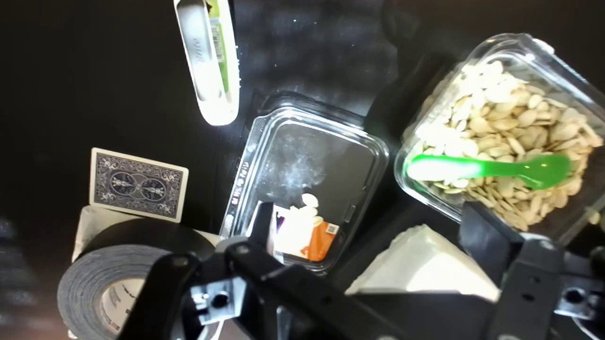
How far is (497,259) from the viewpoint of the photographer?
5.18 inches

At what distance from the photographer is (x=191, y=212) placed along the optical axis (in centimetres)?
35.5

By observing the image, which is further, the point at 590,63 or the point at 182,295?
the point at 590,63

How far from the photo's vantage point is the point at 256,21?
289 millimetres

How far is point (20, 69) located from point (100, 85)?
2.56 inches

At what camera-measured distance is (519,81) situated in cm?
27.8

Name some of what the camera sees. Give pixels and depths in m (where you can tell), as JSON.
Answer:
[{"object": "clear plastic lid", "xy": [307, 156]}, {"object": "green spoon", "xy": [510, 170], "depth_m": 0.291}, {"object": "clear tub", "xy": [428, 200]}, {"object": "black table", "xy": [70, 85], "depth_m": 0.301}]

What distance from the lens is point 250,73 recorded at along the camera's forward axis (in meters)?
0.305

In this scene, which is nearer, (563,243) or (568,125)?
(568,125)

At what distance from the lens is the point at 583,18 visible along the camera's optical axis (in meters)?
0.304

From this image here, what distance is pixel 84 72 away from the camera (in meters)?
0.298

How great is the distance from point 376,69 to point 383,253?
0.177 meters

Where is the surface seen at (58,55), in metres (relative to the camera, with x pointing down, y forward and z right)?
(-0.098, 0.292, -0.207)

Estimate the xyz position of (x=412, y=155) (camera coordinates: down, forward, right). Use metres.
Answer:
(-0.014, 0.282, 0.088)

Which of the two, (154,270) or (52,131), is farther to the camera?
(52,131)

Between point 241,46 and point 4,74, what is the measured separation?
20.2 cm

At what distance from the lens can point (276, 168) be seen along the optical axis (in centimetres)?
33.5

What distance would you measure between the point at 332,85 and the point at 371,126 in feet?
0.178
